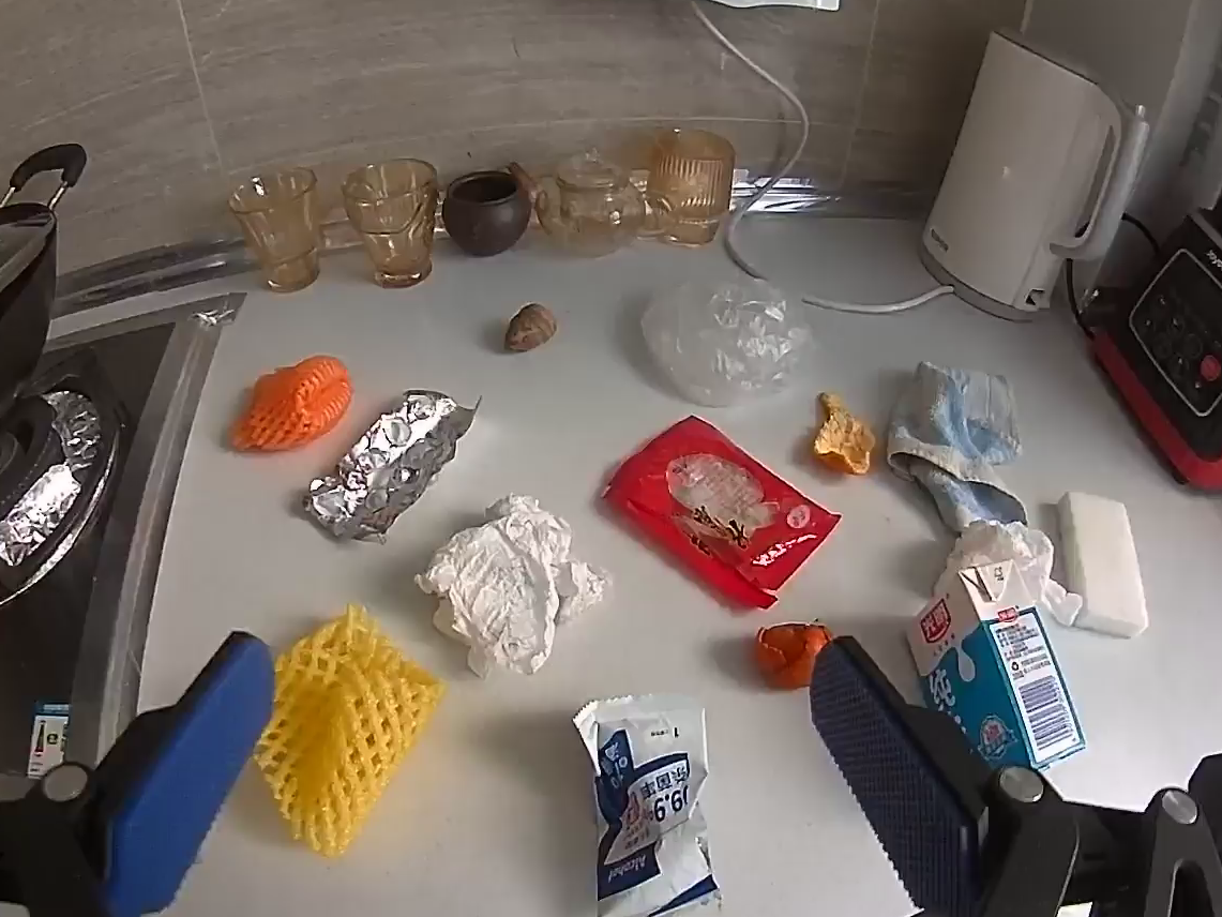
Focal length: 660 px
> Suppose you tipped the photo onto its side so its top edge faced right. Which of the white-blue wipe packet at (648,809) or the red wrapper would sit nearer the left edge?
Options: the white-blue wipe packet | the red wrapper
the white-blue wipe packet
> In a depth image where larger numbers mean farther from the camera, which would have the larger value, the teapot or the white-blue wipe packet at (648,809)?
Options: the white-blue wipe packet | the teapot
the teapot
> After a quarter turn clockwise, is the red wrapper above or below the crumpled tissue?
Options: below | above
below
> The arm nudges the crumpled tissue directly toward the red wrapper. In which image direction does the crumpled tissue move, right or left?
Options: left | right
right
